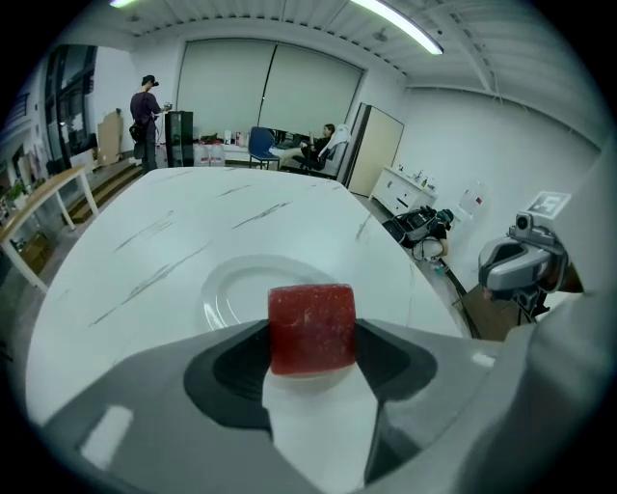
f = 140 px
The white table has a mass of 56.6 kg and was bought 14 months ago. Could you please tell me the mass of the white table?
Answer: The white table has a mass of 56.6 kg.
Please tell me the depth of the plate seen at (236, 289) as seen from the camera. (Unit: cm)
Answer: approx. 14.7cm
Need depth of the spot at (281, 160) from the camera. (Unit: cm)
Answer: approx. 234.0cm
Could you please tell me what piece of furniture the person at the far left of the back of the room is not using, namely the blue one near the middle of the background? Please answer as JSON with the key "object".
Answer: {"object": "chair"}
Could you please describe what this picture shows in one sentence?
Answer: A gripper holds a red block above a white marble-patterned table with a white plate on it, in a room where one person stands and another sits in the background.
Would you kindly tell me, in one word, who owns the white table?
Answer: Unknown
